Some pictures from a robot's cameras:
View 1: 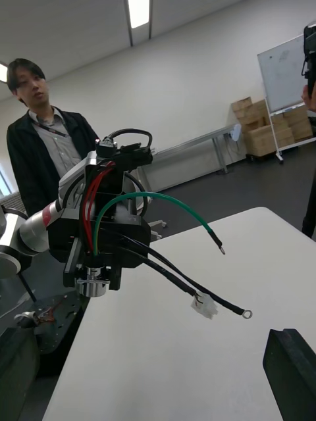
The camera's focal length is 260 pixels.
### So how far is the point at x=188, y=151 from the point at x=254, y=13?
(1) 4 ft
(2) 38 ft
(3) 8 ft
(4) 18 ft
(3)

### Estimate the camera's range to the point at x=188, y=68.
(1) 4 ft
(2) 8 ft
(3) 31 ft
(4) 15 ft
(4)

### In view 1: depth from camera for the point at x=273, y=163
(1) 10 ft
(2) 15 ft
(2)

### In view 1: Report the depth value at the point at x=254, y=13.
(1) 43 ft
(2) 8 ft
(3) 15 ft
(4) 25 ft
(3)

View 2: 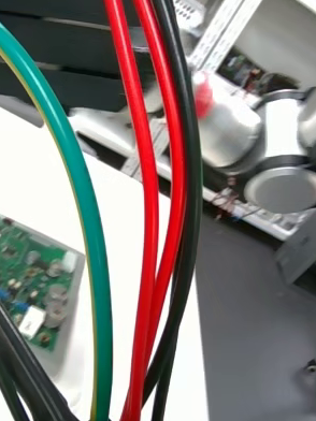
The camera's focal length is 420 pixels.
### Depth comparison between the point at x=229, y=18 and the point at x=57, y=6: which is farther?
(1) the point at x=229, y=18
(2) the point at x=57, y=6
(1)

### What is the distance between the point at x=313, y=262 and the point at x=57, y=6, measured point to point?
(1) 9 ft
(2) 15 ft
(1)

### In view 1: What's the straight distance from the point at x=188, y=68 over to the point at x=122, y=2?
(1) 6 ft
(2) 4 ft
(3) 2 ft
(1)

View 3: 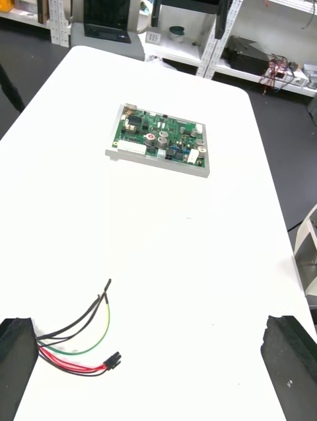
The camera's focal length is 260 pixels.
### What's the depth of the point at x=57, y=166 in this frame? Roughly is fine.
2 ft

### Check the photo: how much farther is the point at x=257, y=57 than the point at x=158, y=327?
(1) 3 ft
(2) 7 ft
(2)

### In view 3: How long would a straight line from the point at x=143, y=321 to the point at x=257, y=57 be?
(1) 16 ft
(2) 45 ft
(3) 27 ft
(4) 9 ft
(4)

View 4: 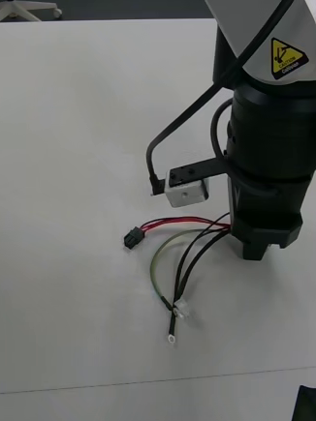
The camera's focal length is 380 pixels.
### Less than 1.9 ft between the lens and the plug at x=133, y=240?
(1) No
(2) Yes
(2)

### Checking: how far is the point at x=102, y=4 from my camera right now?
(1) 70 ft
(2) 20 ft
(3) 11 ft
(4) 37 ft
(3)

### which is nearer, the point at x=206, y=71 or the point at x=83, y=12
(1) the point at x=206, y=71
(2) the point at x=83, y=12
(1)

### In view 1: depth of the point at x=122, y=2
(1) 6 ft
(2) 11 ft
(2)

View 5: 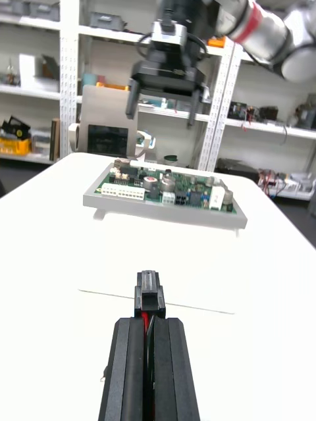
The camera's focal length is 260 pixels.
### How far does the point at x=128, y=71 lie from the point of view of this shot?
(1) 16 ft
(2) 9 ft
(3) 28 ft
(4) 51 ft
(2)

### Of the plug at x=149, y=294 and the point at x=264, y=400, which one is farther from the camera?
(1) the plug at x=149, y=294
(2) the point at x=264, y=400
(2)

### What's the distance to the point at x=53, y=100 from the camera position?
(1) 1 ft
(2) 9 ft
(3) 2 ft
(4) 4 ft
(2)

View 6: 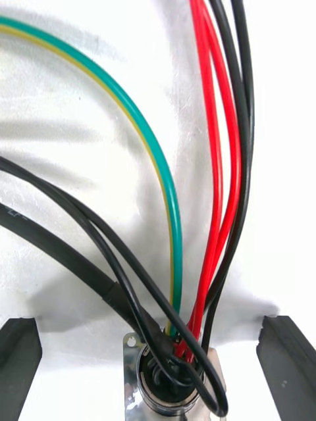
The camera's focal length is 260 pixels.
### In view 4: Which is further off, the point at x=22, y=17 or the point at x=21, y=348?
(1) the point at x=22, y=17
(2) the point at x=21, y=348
(1)

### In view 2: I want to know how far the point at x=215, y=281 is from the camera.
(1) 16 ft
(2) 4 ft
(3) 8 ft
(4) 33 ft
(3)

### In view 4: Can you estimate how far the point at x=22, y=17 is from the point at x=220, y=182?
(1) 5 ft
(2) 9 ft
(2)

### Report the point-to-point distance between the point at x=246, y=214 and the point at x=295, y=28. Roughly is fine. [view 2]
4 ft

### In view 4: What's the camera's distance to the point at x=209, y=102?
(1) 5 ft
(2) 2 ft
(2)

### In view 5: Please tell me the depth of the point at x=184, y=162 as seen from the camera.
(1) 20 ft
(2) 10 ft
(2)

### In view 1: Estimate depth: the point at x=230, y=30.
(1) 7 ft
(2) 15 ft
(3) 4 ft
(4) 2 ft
(2)

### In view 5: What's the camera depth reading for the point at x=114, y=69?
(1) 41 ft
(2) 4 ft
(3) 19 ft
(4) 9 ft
(4)

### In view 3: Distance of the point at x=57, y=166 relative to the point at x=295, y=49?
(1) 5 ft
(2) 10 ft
(2)

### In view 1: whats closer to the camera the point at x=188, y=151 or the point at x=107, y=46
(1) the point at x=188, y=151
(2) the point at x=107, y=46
(2)

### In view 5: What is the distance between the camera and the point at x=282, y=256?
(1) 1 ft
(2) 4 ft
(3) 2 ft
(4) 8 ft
(3)

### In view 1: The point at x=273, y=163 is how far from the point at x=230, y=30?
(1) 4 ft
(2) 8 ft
(2)

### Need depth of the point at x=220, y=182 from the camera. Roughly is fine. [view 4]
2 ft

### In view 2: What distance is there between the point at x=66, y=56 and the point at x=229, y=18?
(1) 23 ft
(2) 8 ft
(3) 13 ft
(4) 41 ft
(2)

